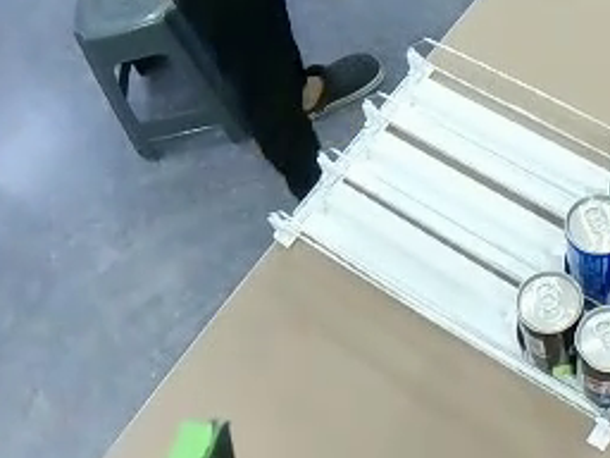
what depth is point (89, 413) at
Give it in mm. 1859 mm
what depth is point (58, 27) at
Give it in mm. 2458 mm
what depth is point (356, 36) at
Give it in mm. 2123 mm
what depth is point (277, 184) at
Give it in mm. 1985 mm
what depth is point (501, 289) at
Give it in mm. 764 mm
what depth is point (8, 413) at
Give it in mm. 1917 mm
